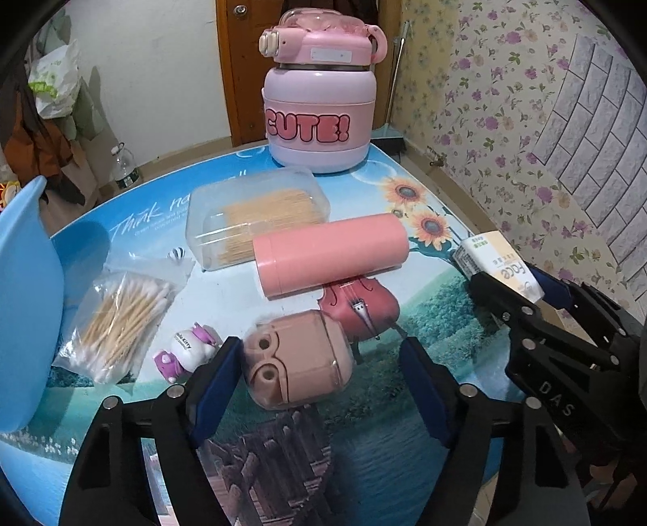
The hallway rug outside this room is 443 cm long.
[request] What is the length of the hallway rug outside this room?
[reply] The hallway rug is 443 cm long.
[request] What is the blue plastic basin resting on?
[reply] The printed tabletop
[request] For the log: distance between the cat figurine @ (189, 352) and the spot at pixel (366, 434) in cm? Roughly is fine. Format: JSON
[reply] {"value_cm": 9}
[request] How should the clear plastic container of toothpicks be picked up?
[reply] Grip it gently by its sides and keep it level so the toothpicks don't spill.
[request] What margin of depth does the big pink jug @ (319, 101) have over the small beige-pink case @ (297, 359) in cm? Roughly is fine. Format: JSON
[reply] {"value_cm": 6}
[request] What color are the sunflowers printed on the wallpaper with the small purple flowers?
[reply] The wallpaper has no sunflowers; the sunflower-like blooms are printed on the tabletop.
